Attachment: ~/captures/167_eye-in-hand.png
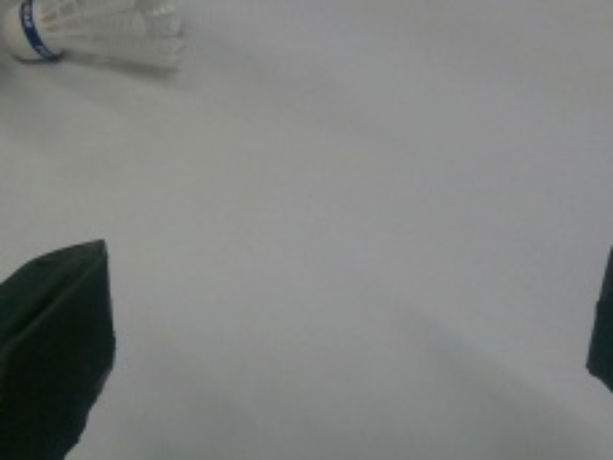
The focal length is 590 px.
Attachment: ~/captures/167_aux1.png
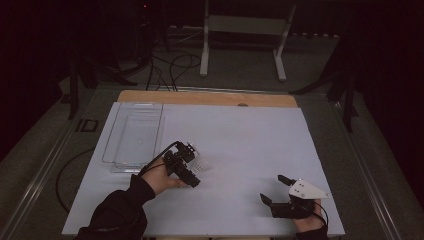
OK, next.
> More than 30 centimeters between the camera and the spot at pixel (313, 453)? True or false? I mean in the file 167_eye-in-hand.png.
false
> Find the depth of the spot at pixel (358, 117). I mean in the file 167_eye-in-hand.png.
25.9 centimeters
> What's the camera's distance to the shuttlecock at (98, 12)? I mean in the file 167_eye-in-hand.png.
25.3 centimeters
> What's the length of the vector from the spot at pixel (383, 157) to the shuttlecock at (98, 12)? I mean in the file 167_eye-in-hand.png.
13.9 centimeters
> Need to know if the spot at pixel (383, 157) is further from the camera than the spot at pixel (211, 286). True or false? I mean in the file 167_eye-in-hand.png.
true
